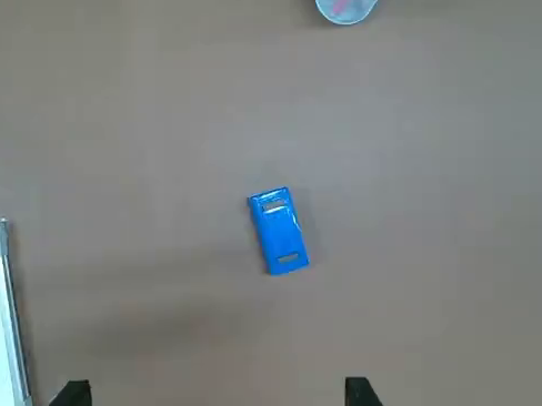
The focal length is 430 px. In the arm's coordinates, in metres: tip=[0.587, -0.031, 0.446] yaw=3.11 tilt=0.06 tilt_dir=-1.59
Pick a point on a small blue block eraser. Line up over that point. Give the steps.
Small blue block eraser: at (272, 209)
Going straight down, the gripper lands at: (241, 253)
Offset right in the picture ~ 0.041 m
Offset up in the picture ~ 0.061 m
Picture right, in the arm's axes = (cos(yaw), sin(yaw)) = (cos(3.11), sin(3.11)) = (-1.000, 0.032)
Picture up, in the arm's axes = (-sin(yaw), cos(yaw)) = (-0.032, -1.000)
Move = offset right * picture right + offset up * picture up = 0.041 * (-1.000, 0.032) + 0.061 * (-0.032, -1.000) = (-0.043, -0.060) m
Goal = tip + move = (0.587, -0.031) + (-0.043, -0.060) = (0.544, -0.091) m
Length of the move = sqrt((-0.043)**2 + (-0.060)**2) = 0.074 m
Already lined up (within 0.02 m)? 0.074 >= 0.02, so no
